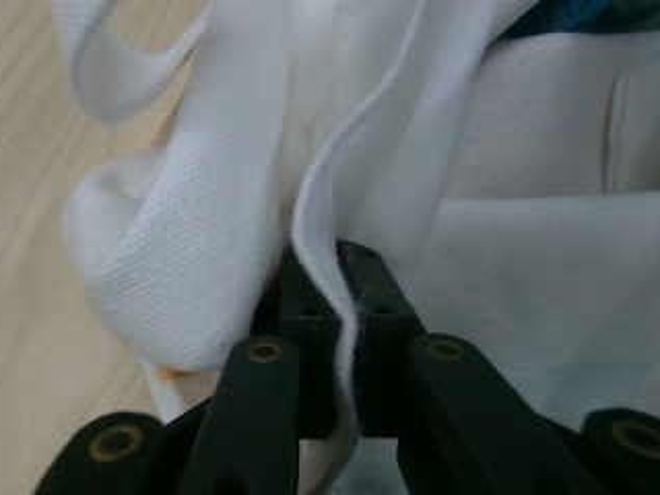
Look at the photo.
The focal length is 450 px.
Q: Let me know whether the white fabric at (514,256) is farther from the camera than 0.068 meters.
A: Yes
Q: How far into the scene is the surface at (91,347), counting from the camera?
A: 0.120 meters
Q: What's the z-distance of the surface at (281,397) from the camera?
A: 0.061 meters
Q: which one closer to camera, the surface at (3,122) or the surface at (221,460)?
A: The surface at (221,460)
Q: I want to know how far the surface at (3,122) is from the white fabric at (514,256).
A: 0.144 meters
Q: how about the surface at (479,267), is it farther than 0.2 meters from the camera
A: No
Q: If you stretched a string from the surface at (221,460) straight to the surface at (479,267), how long would it be?
A: 0.081 meters
